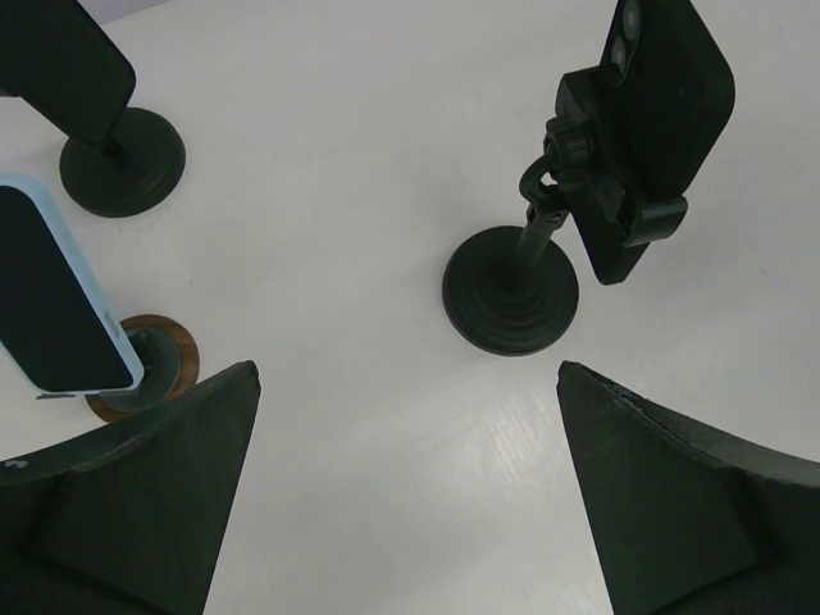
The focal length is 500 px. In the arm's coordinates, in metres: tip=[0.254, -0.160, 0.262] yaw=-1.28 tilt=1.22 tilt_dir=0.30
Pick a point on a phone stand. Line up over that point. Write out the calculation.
Phone stand: at (167, 349)
Going straight down, the gripper lands at: (420, 444)
Error right in the picture ≈ -0.204 m
Error up in the picture ≈ 0.074 m
Picture right, in the arm's axes = (cos(yaw), sin(yaw)) = (cos(-1.28), sin(-1.28)) = (0.287, -0.958)
Picture up, in the arm's axes = (-sin(yaw), cos(yaw)) = (0.958, 0.287)
Move = error right · picture right + error up · picture up = -0.204 · (0.287, -0.958) + 0.074 · (0.958, 0.287) = (0.012, 0.217) m
Target = tip + move = (0.254, -0.160) + (0.012, 0.217) = (0.266, 0.057) m
Length of the move = √(0.012² + 0.217²) = 0.217 m
Already lined up (within 0.02 m)? 0.217 ≥ 0.02, so no
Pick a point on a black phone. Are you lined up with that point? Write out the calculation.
Black phone: at (650, 109)
Going straight down, the gripper lands at: (420, 444)
Error right in the picture ≈ 0.094 m
Error up in the picture ≈ 0.108 m
Picture right, in the arm's axes = (cos(yaw), sin(yaw)) = (cos(-1.28), sin(-1.28)) = (0.287, -0.958)
Picture up, in the arm's axes = (-sin(yaw), cos(yaw)) = (0.958, 0.287)
Move = error right · picture right + error up · picture up = 0.094 · (0.287, -0.958) + 0.108 · (0.958, 0.287) = (0.130, -0.059) m
Target = tip + move = (0.254, -0.160) + (0.130, -0.059) = (0.384, -0.219) m
Length of the move = √(0.130² + (-0.059)²) = 0.143 m
Lined up (within 0.02 m)? 0.143 ≥ 0.02, so no
